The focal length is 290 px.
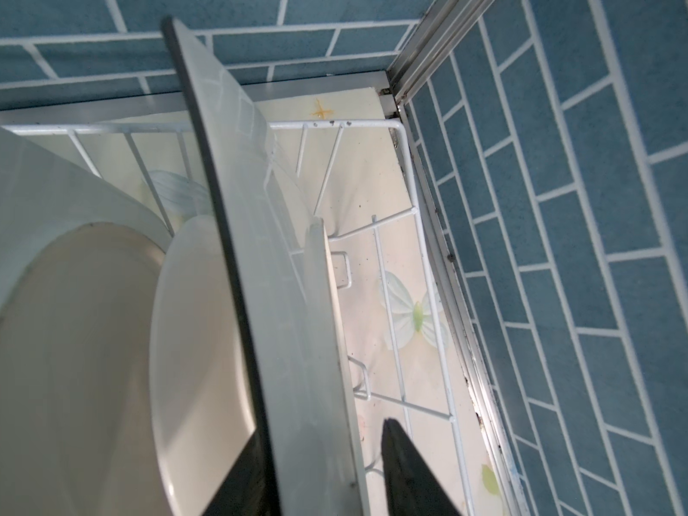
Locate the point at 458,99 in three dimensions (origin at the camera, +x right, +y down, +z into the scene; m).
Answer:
(0.132, -0.172, 0.357)

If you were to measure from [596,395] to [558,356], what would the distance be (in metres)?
0.042

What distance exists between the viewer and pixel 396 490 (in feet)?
0.209

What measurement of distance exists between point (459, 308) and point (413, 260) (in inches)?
5.02

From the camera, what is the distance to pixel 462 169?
1.228 ft

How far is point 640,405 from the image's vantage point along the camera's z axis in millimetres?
265

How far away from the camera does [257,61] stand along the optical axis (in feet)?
0.974

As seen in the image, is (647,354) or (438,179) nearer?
(647,354)

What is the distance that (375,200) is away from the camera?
13.34 inches

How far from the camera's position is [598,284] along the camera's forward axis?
27.3cm

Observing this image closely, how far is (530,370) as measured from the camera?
35.6cm

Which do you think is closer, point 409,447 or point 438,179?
point 409,447

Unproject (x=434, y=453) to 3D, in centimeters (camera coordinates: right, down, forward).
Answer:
(9.9, 20.3, 32.3)

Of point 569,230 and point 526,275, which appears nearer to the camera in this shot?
point 569,230

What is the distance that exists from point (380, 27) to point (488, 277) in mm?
295

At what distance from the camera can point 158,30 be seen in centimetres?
22.7

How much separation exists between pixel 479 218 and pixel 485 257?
0.153 feet

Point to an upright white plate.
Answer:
(276,290)
